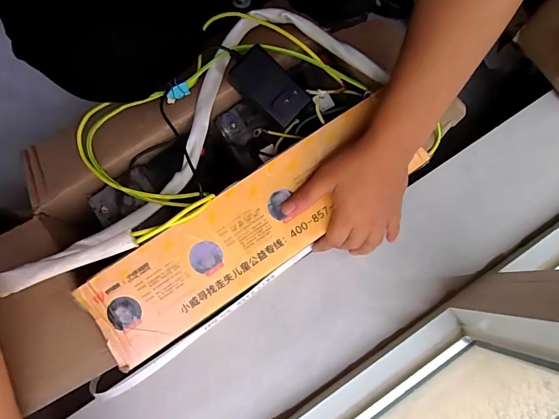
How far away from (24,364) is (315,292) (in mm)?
296

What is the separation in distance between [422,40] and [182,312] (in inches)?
13.08

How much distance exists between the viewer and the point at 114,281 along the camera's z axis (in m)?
0.346

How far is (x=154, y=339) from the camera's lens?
1.153ft

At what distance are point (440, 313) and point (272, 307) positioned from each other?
19.3cm

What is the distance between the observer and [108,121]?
15.47 inches

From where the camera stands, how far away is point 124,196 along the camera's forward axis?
402 millimetres

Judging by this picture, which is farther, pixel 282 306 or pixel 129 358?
pixel 282 306

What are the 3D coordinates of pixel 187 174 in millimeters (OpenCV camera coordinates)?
(-102, -39, 398)

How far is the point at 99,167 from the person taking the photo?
0.388 metres

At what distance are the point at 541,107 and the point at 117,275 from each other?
56.2cm

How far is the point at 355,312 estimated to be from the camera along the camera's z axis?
0.429 metres

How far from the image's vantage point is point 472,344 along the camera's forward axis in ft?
1.279

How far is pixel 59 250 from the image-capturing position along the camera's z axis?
0.378 m

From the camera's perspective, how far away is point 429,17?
0.300m

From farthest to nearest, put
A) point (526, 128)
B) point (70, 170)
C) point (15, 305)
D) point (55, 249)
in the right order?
point (526, 128) → point (70, 170) → point (55, 249) → point (15, 305)

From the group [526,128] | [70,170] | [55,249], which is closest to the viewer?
[55,249]

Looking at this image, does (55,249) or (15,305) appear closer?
(15,305)

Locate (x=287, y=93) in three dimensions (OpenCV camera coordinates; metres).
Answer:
(0.009, -0.124, 0.381)

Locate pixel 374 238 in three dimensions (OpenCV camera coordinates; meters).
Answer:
(0.105, 0.032, 0.392)

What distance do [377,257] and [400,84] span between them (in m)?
0.222

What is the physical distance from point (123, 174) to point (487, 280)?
42.9 cm

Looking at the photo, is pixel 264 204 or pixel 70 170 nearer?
pixel 264 204
